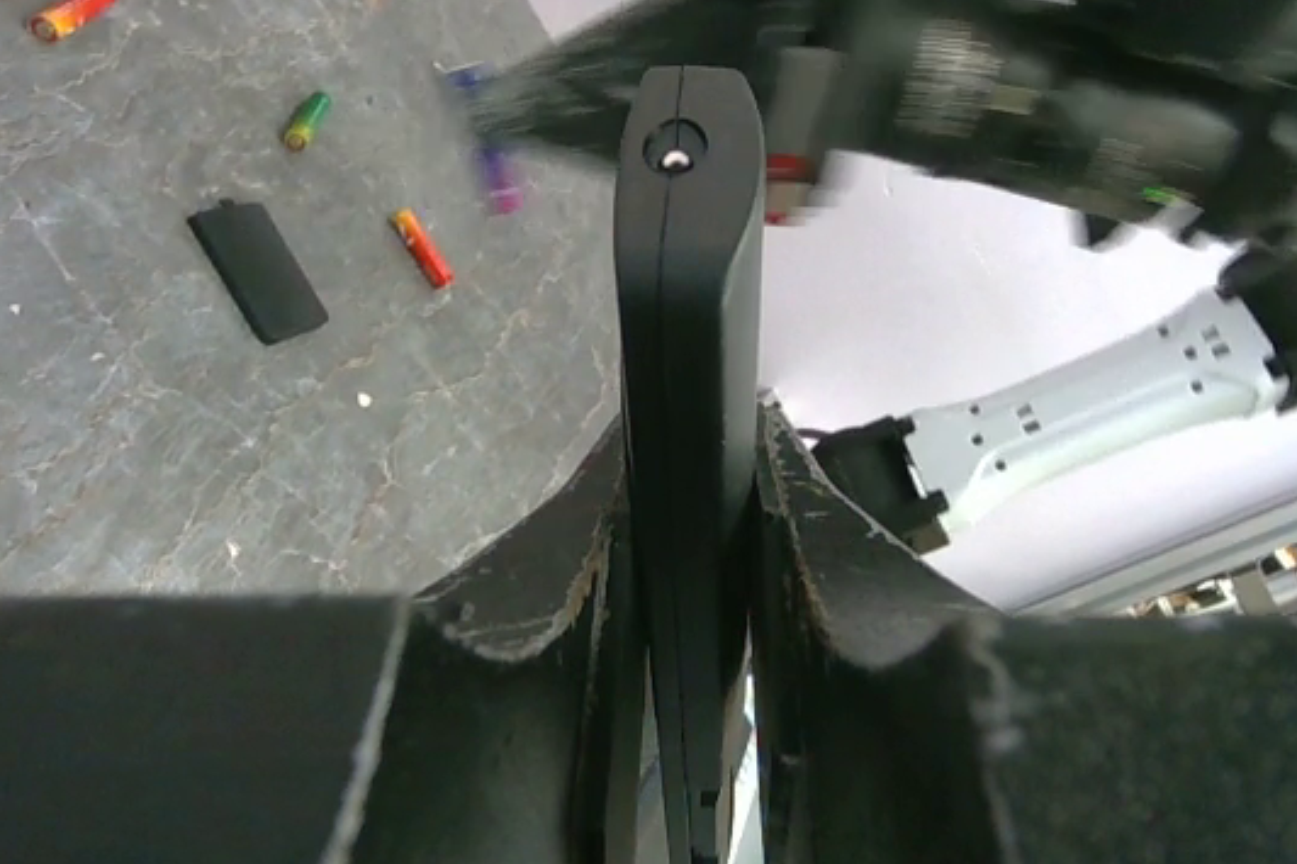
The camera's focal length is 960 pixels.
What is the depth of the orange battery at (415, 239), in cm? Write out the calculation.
Physical size ≈ 4.3 cm
Opposite edges: (398, 213), (447, 286)
Size in the image = √((447 - 398)² + (286 - 213)²) = 88 px
Distance = focal length · physical size / size in the image = 960 · 4.3 / 88 = 46.9 cm
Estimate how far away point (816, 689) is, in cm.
6.2
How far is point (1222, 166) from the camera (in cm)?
27.4
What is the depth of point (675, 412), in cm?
8.7
